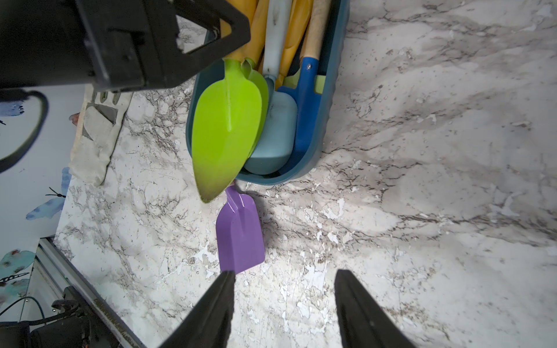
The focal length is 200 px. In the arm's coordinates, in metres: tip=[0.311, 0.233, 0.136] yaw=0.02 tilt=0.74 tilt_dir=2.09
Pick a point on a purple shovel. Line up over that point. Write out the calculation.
Purple shovel: at (238, 226)
Going straight down, the gripper lands at: (329, 243)
Gap right in the picture ≈ -0.116 m
Gap up in the picture ≈ 0.012 m
Picture right, in the arm's axes = (cos(yaw), sin(yaw)) = (cos(0.02), sin(0.02)) = (1.000, 0.020)
Picture up, in the arm's axes = (-sin(yaw), cos(yaw)) = (-0.020, 1.000)
Move = gap right * picture right + gap up * picture up = -0.116 * (1.000, 0.020) + 0.012 * (-0.020, 1.000) = (-0.116, 0.010) m
Goal = tip + move = (0.311, 0.233) + (-0.116, 0.010) = (0.195, 0.243) m
Distance to move = sqrt((-0.116)^2 + 0.010^2) = 0.116 m
Lined up already (within 0.02 m)? 0.116 >= 0.02, so no
